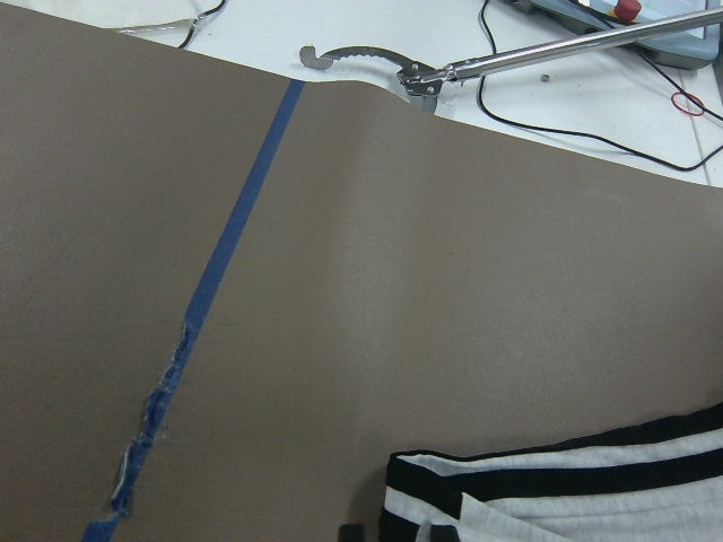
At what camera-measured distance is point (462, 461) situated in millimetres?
234

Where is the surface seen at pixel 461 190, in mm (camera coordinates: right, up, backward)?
(62, 53, -330)

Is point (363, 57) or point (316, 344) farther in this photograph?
point (363, 57)

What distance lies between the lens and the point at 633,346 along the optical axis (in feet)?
0.939

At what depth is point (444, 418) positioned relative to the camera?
9.71 inches

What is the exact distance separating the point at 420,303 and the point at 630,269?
0.137m

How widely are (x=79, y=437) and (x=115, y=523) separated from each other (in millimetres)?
39

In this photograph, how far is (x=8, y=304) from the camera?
9.61 inches

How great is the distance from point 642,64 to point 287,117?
528 mm

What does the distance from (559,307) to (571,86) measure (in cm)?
41.0

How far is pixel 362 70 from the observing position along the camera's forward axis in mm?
554

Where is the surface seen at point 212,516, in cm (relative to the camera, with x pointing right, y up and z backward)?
(-5.9, -9.7, -20.9)

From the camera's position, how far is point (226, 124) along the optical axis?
0.330 m

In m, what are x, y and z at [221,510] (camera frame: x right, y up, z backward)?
(-0.056, -0.095, -0.210)

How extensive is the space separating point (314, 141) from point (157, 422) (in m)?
0.192

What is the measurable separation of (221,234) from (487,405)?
0.163 metres

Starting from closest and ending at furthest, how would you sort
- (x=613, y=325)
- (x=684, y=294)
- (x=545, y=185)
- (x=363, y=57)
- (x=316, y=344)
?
1. (x=316, y=344)
2. (x=613, y=325)
3. (x=684, y=294)
4. (x=545, y=185)
5. (x=363, y=57)

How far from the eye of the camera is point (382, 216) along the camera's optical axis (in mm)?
308

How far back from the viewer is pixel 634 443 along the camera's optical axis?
0.254 meters

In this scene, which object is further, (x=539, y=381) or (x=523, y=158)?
(x=523, y=158)

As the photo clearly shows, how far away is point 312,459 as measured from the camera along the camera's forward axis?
0.227 meters

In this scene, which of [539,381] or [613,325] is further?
[613,325]

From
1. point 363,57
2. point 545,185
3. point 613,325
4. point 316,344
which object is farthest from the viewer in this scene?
point 363,57
